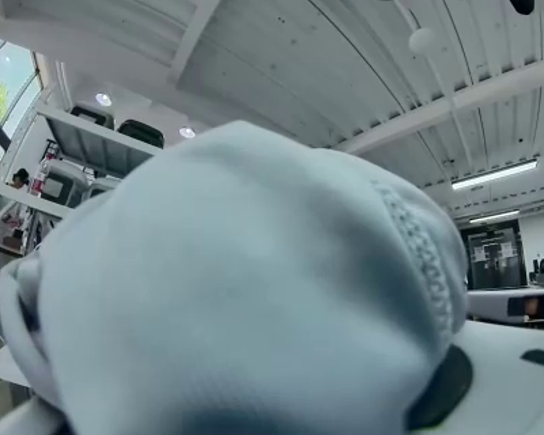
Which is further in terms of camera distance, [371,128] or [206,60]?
[371,128]

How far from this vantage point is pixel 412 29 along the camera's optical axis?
0.719m

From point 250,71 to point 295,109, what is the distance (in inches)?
23.45

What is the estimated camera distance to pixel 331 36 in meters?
1.107

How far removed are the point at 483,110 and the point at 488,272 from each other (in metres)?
4.880

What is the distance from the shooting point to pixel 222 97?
1.829 meters

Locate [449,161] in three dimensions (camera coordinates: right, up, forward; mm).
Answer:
(2474, 769, 2152)

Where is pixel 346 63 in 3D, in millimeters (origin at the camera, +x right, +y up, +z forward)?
(545, 1234, 1295)

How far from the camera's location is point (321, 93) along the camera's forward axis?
165.4 centimetres

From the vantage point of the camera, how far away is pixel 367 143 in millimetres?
1932

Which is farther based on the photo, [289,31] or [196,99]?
[196,99]

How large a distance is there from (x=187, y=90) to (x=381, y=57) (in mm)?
1692

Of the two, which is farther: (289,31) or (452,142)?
(452,142)

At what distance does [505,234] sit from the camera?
320.8 cm

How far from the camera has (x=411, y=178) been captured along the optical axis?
2814 mm

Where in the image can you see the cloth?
(245, 321)

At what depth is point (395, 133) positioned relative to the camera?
168.2cm

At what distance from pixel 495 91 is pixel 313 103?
1676 mm
